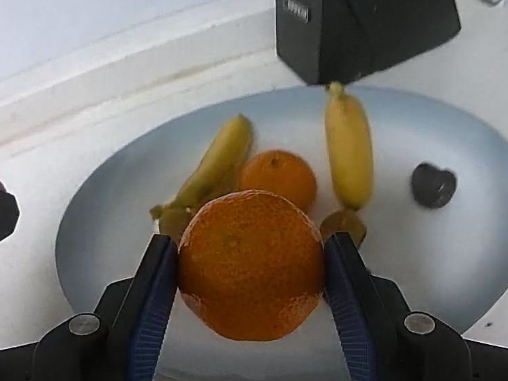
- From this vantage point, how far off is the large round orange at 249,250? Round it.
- I'd say 11 centimetres.
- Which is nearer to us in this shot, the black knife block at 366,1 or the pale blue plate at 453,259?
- The pale blue plate is closer to the camera.
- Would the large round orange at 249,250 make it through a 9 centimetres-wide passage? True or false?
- True.
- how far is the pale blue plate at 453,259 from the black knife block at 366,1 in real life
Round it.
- Roughly 20 centimetres.
